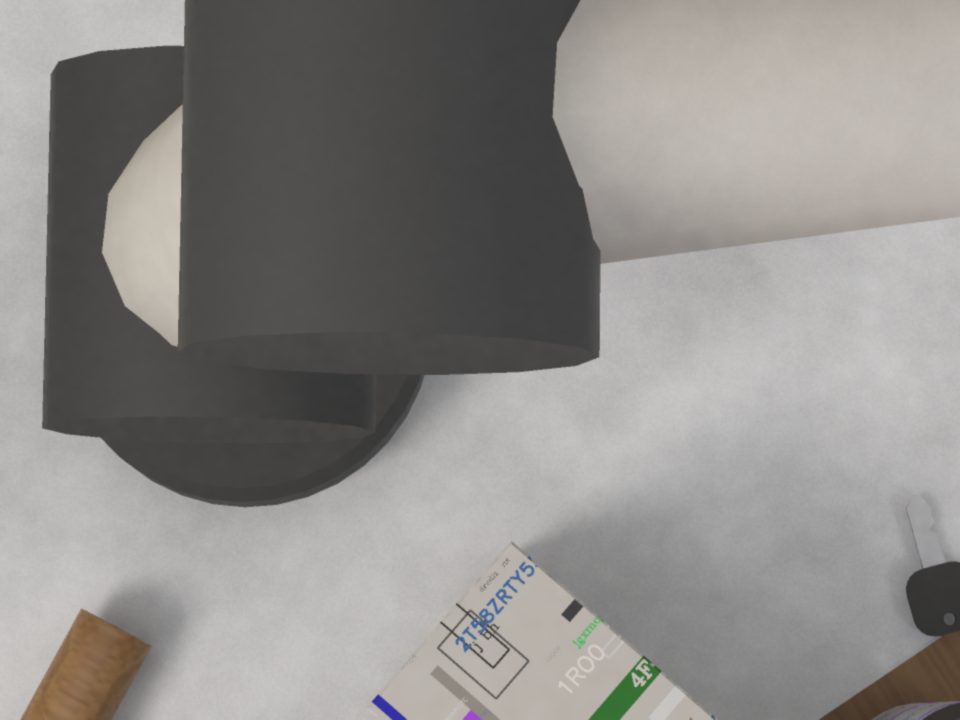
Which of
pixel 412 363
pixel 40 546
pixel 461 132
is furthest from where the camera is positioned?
pixel 40 546

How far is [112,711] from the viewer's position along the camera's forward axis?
112.1cm

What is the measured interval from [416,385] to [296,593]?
7.9 cm

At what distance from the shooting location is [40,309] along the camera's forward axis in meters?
1.150

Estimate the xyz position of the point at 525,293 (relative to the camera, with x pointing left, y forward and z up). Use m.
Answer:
(-0.009, 0.734, 0.013)

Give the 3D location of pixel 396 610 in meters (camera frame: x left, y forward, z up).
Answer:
(0.026, 1.141, -0.078)

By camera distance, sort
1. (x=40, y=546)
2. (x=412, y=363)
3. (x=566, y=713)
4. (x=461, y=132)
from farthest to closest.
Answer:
(x=40, y=546) → (x=566, y=713) → (x=412, y=363) → (x=461, y=132)

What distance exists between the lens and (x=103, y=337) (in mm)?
937

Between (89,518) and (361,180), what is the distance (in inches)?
17.19

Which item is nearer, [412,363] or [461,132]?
[461,132]

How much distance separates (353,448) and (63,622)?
0.111 metres

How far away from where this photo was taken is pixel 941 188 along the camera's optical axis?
0.777 metres

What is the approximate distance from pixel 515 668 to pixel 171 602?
0.144 metres

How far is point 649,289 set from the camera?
1152 millimetres

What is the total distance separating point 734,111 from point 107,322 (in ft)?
0.785

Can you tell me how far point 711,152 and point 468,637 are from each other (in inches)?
12.60

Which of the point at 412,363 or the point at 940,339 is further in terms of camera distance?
the point at 940,339

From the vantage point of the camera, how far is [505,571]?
1048 millimetres

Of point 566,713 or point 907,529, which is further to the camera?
point 907,529

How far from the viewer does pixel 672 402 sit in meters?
1.149

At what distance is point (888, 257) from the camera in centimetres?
115.4

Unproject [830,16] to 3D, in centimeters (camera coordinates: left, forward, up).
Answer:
(-7.3, 75.9, 7.2)

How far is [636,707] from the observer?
104.5cm
